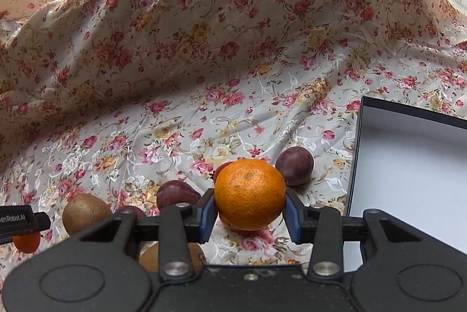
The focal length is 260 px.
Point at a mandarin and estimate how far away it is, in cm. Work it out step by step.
Pixel: (250, 188)
Edge pixels: (213, 195), (285, 195)
Size in pixels = 285 - 213 = 72 px
True size: about 3.4 cm
Depth = focal length * true size / size in pixels = 260 * 3.4 / 72 = 12.3 cm
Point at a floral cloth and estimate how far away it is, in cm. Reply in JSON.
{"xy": [246, 41], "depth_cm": 33.9}
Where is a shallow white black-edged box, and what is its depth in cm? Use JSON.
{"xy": [446, 174], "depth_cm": 21.2}
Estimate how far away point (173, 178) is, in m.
0.254
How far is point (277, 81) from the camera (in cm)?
33.5
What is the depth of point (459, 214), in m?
0.181
